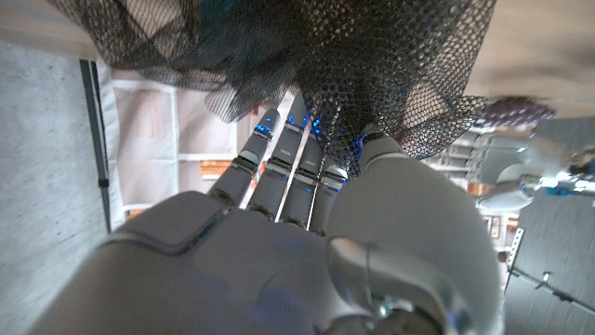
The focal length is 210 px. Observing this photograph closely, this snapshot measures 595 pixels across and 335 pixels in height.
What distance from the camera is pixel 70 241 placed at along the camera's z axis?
0.68 meters

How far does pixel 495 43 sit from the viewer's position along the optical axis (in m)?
0.27

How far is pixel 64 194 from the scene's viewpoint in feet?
2.13

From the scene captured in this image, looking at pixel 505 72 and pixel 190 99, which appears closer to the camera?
pixel 505 72

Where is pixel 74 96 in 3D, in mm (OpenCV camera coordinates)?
(-720, -231, 658)

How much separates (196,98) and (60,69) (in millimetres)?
391

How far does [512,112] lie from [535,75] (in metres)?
0.11

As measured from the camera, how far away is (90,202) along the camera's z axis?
0.75 metres

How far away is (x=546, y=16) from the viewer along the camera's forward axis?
211 millimetres

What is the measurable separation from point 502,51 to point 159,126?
2.614ft

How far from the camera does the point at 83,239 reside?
28.70 inches

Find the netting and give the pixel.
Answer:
[353,56]

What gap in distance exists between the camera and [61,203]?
642 mm

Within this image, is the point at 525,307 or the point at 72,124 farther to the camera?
the point at 525,307

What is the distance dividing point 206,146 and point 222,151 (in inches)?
1.97

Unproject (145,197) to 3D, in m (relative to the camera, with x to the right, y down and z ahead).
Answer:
(-0.505, 0.068, 0.671)

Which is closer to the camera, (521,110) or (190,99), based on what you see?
(521,110)

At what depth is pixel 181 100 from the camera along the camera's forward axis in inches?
24.98
